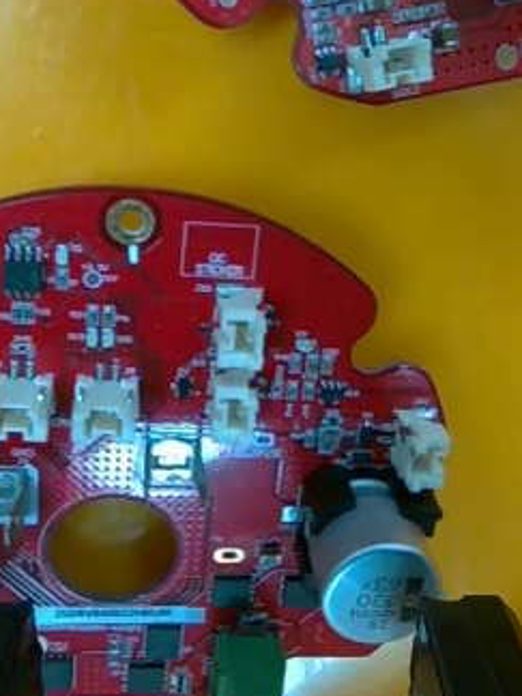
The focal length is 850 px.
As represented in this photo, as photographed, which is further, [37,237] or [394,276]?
[394,276]

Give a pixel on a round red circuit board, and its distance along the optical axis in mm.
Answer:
(102, 462), 119 mm

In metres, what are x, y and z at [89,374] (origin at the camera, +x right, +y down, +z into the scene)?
(-0.023, 0.003, 0.112)

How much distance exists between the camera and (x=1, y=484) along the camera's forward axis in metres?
0.117

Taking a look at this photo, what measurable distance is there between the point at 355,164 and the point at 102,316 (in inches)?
1.67

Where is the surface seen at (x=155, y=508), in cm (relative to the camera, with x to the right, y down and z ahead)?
(-1.5, 2.2, 12.4)

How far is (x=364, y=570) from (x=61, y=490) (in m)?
0.042

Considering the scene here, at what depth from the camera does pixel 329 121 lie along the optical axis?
118 millimetres

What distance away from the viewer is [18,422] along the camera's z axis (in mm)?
107

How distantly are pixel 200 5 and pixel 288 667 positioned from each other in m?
0.105

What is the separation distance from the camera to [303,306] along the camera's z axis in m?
0.111

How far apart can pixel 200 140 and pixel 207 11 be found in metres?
0.022

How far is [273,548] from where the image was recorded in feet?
0.421

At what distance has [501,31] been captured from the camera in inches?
4.29

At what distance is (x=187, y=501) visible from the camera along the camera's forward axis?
124 millimetres

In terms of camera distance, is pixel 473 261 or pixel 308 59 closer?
pixel 308 59

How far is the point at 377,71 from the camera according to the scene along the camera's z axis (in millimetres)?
98
